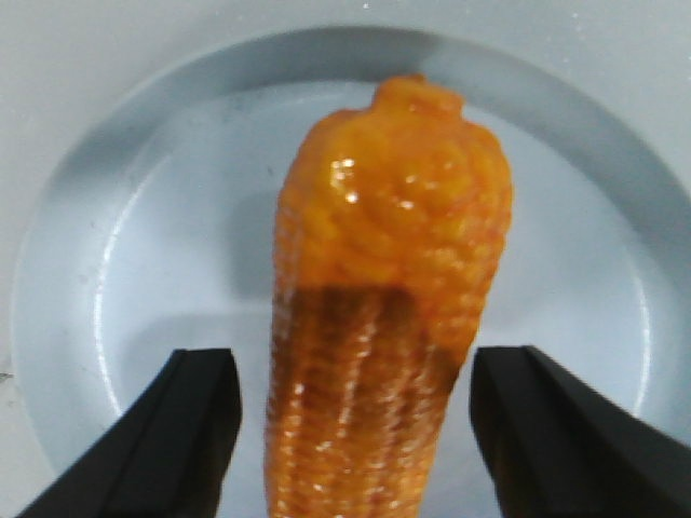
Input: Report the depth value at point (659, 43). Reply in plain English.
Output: From where the picture was taken, point (659, 43) is about 12.2 centimeters away.
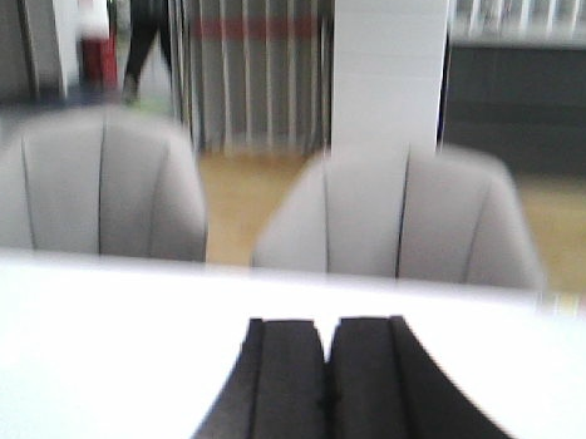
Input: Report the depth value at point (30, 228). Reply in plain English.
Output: From where the picture was taken, point (30, 228) is about 128.8 centimeters away.
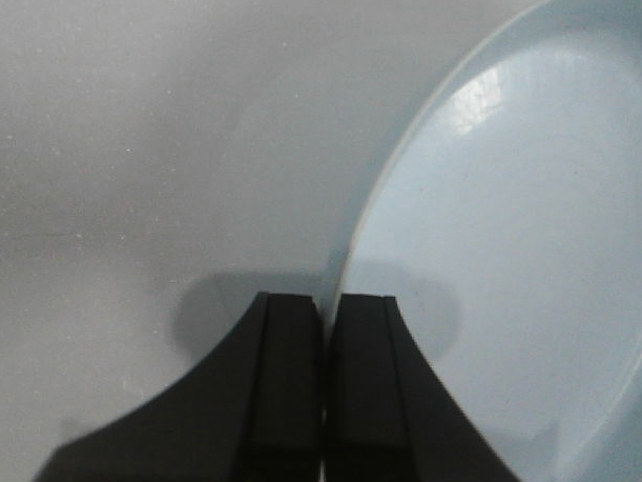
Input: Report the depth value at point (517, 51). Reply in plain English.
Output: From where the picture was taken, point (517, 51) is about 13.9 centimeters away.
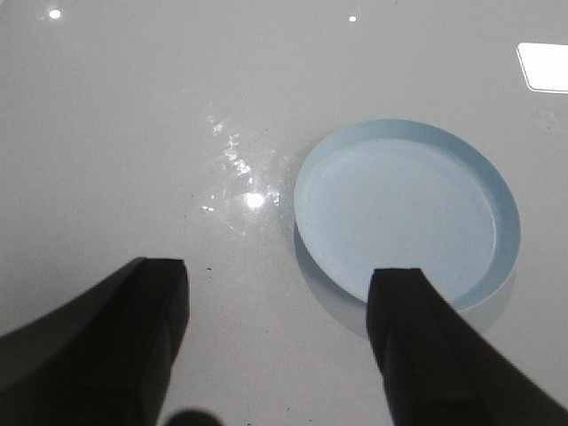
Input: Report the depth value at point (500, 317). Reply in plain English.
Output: From where the picture was taken, point (500, 317) is about 33.5 centimeters away.
